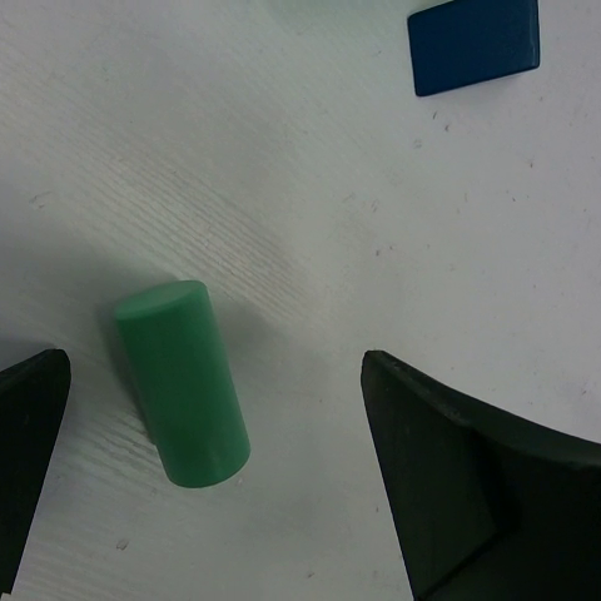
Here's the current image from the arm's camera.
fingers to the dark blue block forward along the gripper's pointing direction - 10.4 centimeters
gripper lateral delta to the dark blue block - Right by 9.2 centimeters
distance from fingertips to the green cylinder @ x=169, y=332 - 2.5 centimeters
